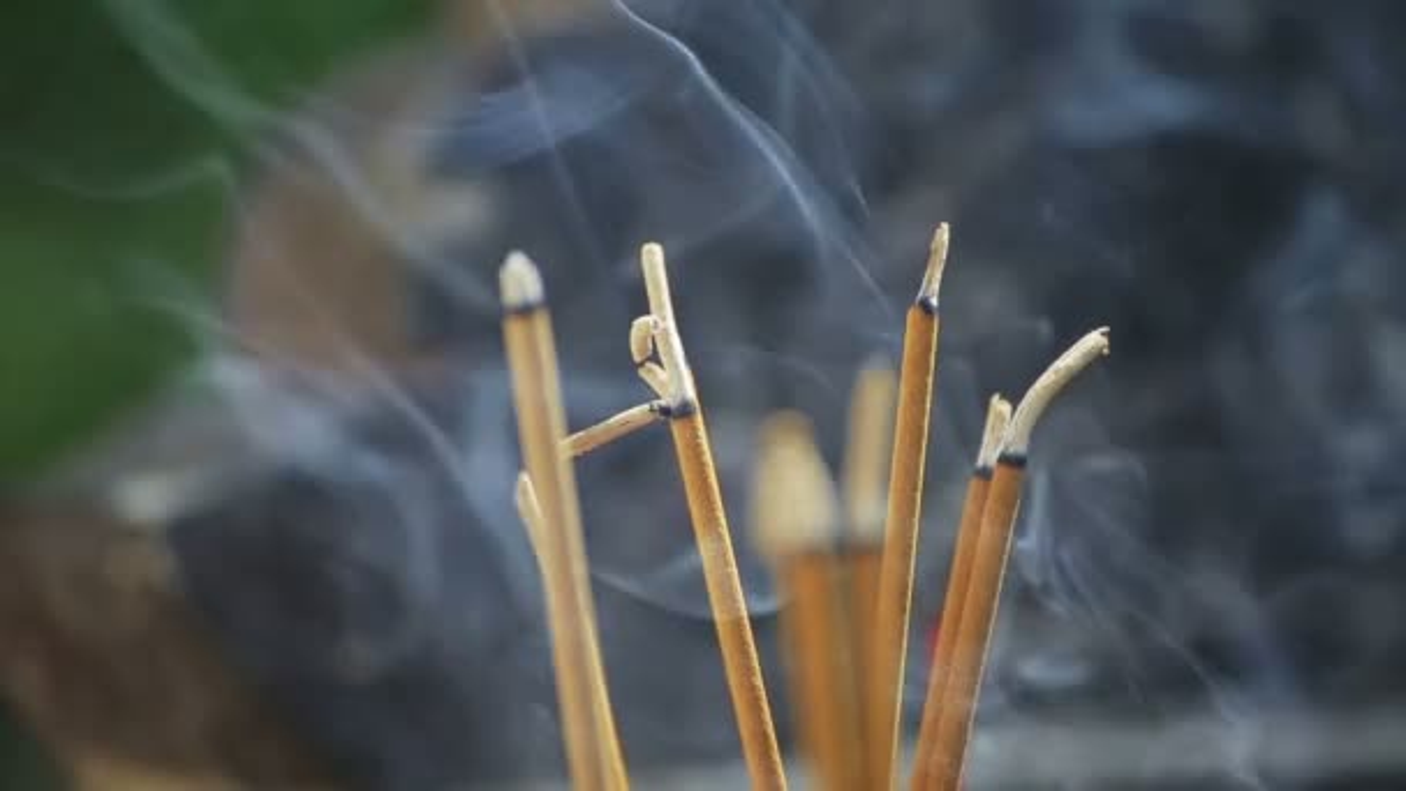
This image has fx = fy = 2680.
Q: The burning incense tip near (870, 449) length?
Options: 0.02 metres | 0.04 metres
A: 0.02 metres
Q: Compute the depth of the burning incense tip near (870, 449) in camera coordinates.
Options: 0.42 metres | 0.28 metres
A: 0.28 metres
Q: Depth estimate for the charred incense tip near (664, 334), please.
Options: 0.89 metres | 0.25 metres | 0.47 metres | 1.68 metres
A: 0.25 metres
